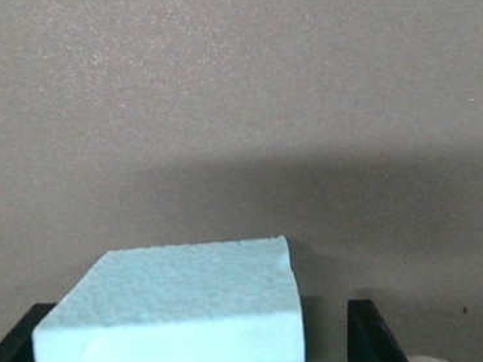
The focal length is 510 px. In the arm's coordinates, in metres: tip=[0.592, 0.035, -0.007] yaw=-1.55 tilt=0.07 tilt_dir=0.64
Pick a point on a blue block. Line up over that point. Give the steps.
Blue block: pixel (172, 349)
Spot straight below the gripper: (206, 335)
Error right in the picture ≈ -0.001 m
Error up in the picture ≈ 0.023 m (as if seen from straight overhead; perspective puts the point's pixel below the landing spot)
Picture right, in the arm's axes = (cos(yaw), sin(yaw)) = (cos(-1.55), sin(-1.55)) = (0.021, -1.000)
Picture up, in the arm's axes = (-sin(yaw), cos(yaw)) = (1.000, 0.021)
Move = error right × picture right + error up × picture up = -0.001 × (0.021, -1.000) + 0.023 × (1.000, 0.021) = (0.023, 0.001) m
Target = tip + move = (0.592, 0.035) + (0.023, 0.001) = (0.615, 0.036) m
Distance to move = √(0.023² + 0.001²) = 0.023 m
Lined up to begin with (within 0.02 m)? 0.023 ≥ 0.02, so no
